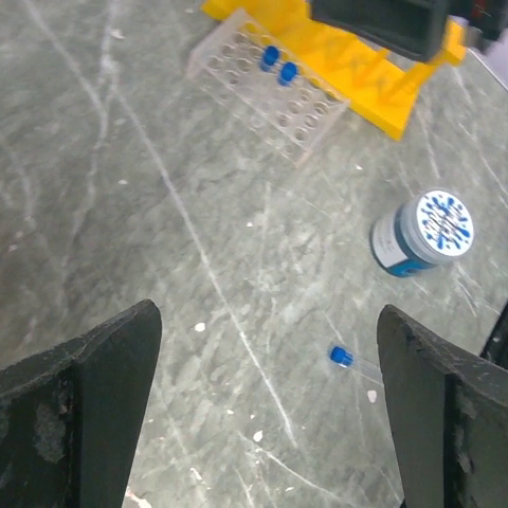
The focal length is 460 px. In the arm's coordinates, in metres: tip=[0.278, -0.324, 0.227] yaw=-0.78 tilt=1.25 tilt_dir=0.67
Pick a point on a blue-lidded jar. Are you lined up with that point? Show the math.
Blue-lidded jar: pixel (423, 235)
Going straight down, the gripper lands at: (175, 369)
Offset right in the image: about 0.179 m
Offset up in the image: about 0.109 m
Image right, in the arm's axes = (cos(yaw), sin(yaw)) = (cos(-0.78), sin(-0.78)) = (0.711, -0.703)
Image up, in the arm's axes = (-sin(yaw), cos(yaw)) = (0.703, 0.711)
Move = offset right * image right + offset up * image up = 0.179 * (0.711, -0.703) + 0.109 * (0.703, 0.711) = (0.204, -0.048) m
Target = tip + move = (0.278, -0.324) + (0.204, -0.048) = (0.482, -0.372) m
Distance to move = sqrt(0.204^2 + (-0.048)^2) = 0.210 m
Lined up (within 0.02 m)? 0.210 >= 0.02, so no
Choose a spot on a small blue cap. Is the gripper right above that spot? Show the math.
Small blue cap: pixel (339, 355)
Going straight down, the gripper lands at: (175, 369)
Offset right in the image: about 0.133 m
Offset up in the image: about 0.018 m
Image right, in the arm's axes = (cos(yaw), sin(yaw)) = (cos(-0.78), sin(-0.78)) = (0.711, -0.703)
Image up, in the arm's axes = (-sin(yaw), cos(yaw)) = (0.703, 0.711)
Move = offset right * image right + offset up * image up = 0.133 * (0.711, -0.703) + 0.018 * (0.703, 0.711) = (0.107, -0.081) m
Target = tip + move = (0.278, -0.324) + (0.107, -0.081) = (0.385, -0.405) m
Distance to move = sqrt(0.107^2 + (-0.081)^2) = 0.134 m
Lined up (within 0.02 m)? 0.134 >= 0.02, so no
